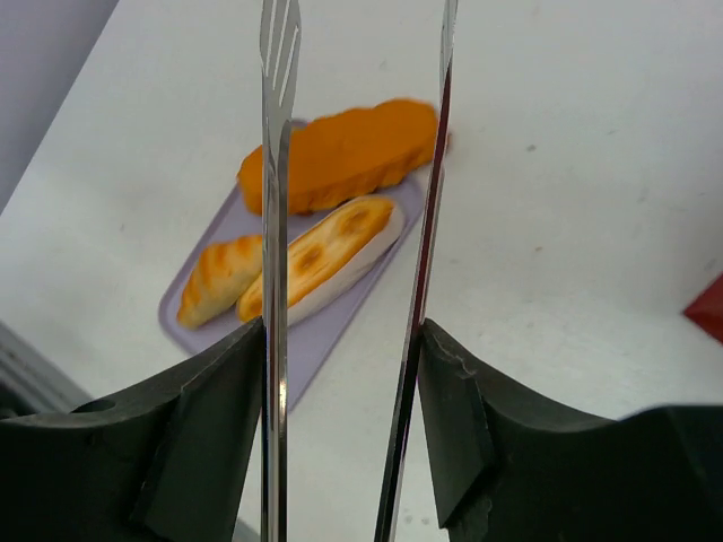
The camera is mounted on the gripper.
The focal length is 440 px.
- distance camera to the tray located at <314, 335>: 0.48 m
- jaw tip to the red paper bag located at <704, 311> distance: 0.35 m
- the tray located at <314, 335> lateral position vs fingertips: 0.05 m to the left
